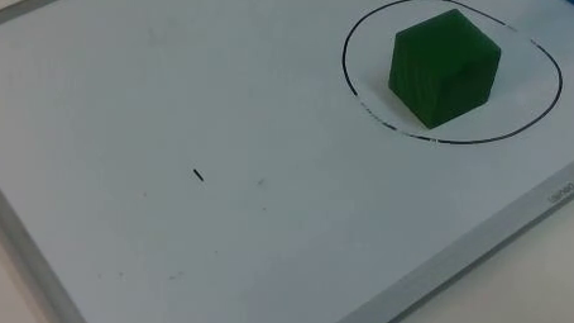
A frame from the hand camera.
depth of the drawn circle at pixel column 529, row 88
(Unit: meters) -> Roughly 0.543 meters from the viewpoint.
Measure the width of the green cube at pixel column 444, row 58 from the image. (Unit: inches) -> Maybe 2.8 inches.
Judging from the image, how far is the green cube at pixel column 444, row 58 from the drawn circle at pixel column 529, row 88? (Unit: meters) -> ~0.089 meters
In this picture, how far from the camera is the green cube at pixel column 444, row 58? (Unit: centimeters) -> It's about 48.9 centimeters away.
